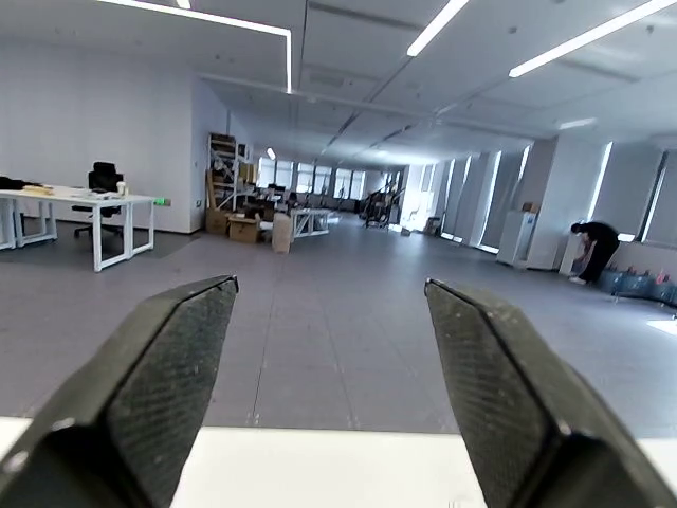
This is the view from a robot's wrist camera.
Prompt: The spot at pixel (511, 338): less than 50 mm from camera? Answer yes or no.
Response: no

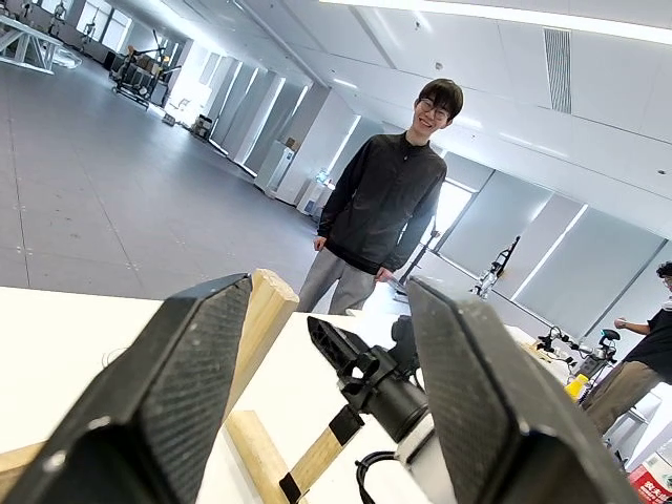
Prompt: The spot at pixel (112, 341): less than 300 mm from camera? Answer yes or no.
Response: no

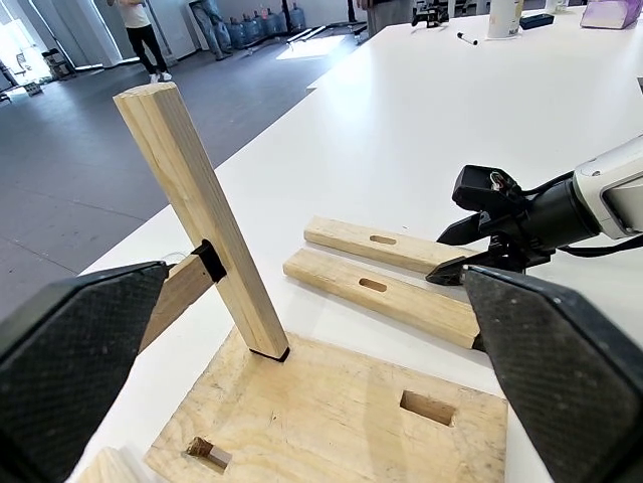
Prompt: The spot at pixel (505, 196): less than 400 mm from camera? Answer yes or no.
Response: yes

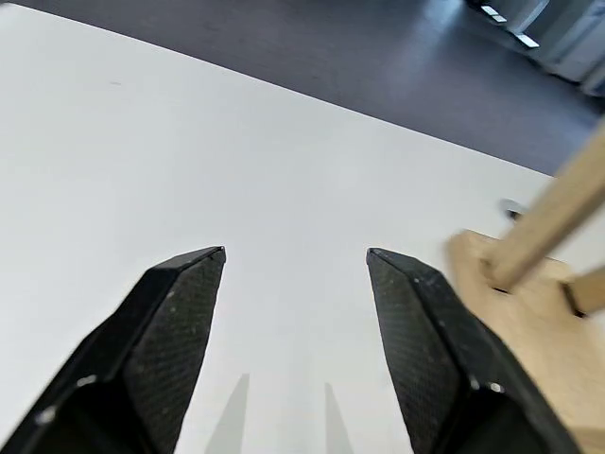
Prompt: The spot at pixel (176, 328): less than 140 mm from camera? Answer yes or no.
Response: yes

